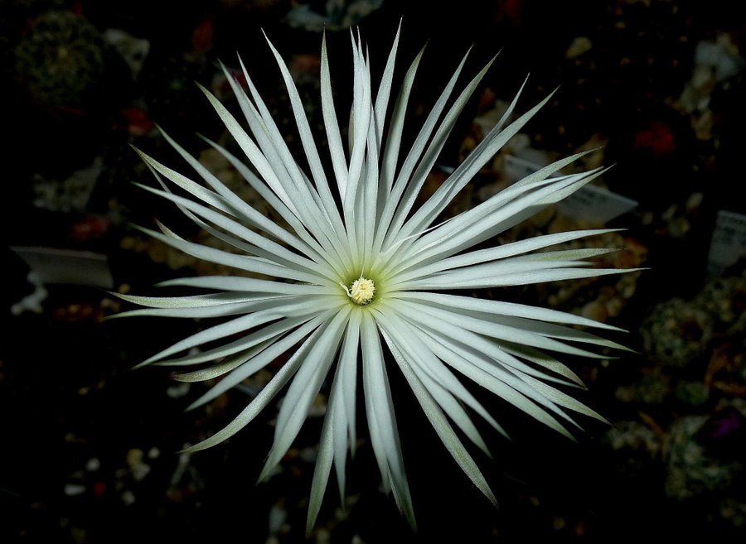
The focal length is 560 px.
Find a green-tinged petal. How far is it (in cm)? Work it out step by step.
Pixel: (382, 416)
Edge pixels: (362, 314), (412, 526)
Apparent size = √((412 - 362)² + (526 - 314)²) = 218 px
Physical size ≈ 2.7 cm
Distance from the camera = focal length × physical size / apparent size = 560 × 2.7 / 218 = 6.9 cm
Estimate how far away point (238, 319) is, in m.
0.07
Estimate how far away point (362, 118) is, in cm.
7.5
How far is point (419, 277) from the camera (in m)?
0.09
